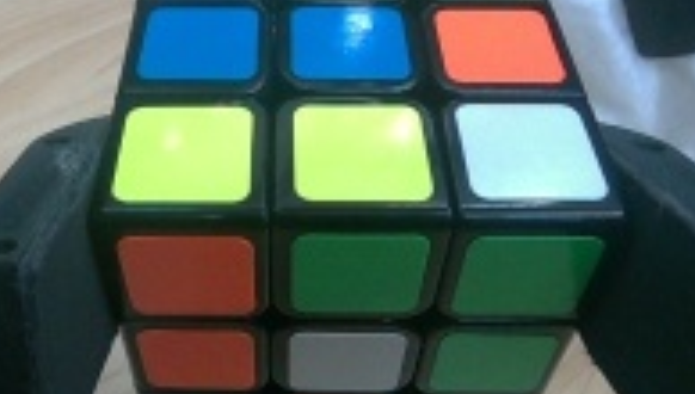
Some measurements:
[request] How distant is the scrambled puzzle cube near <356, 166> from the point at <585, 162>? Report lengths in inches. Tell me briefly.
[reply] Just about 0.9 in.
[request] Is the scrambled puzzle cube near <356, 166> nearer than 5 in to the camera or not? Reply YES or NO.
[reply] YES
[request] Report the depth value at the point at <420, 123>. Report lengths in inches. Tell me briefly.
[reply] Roughly 3.2 in from the viewpoint.
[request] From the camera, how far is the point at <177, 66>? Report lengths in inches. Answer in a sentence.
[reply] It's about 3.3 in away.
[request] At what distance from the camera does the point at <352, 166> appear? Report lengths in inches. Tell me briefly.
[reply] Looks like 3.0 in.
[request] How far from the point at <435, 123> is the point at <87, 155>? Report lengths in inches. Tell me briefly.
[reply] Straight line: 1.4 in.
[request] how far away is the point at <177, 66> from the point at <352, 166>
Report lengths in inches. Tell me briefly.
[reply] Around 0.9 in, point to point.
